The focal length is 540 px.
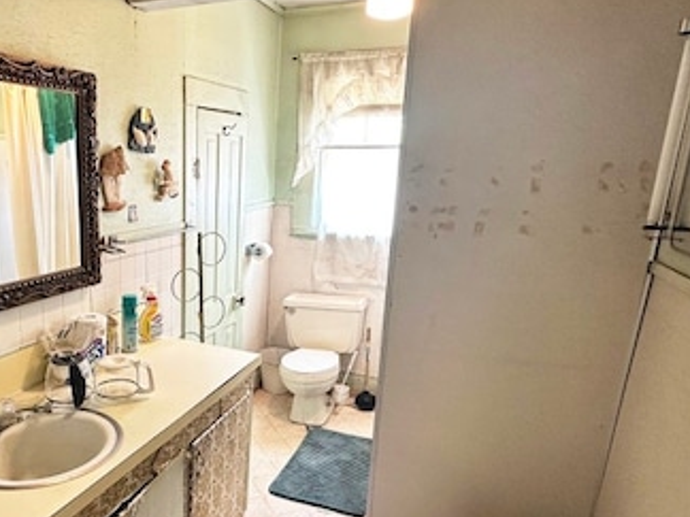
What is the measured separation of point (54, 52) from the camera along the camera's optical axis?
1.56 meters

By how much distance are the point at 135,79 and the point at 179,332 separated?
1108 mm

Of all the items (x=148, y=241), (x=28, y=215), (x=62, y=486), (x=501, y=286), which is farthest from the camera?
(x=148, y=241)

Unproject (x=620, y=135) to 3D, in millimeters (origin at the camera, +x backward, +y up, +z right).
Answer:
(-1683, 317, 706)

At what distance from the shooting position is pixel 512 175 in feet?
5.73

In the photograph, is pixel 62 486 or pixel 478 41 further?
pixel 478 41

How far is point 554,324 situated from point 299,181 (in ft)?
6.69

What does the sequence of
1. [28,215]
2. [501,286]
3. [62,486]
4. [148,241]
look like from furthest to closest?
[148,241] → [501,286] → [28,215] → [62,486]

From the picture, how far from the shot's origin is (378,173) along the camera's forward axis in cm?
334

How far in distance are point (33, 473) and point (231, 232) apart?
5.81 feet

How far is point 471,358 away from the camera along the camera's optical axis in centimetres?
184

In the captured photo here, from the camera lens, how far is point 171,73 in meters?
2.21

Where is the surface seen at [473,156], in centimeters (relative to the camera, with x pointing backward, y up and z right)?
(-176, 29, 35)

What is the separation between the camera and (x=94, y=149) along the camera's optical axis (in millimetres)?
1728

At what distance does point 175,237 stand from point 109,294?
1.71 ft

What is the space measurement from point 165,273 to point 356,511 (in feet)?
4.44

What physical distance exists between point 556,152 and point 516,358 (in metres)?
0.62

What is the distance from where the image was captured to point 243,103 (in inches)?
116

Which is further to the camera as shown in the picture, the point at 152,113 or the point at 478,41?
the point at 152,113

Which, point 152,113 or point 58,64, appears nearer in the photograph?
point 58,64

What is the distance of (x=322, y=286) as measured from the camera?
3.51 metres

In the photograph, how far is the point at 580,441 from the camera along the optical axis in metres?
1.82

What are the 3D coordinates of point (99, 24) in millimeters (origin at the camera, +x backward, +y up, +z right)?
(-1749, 775, -829)
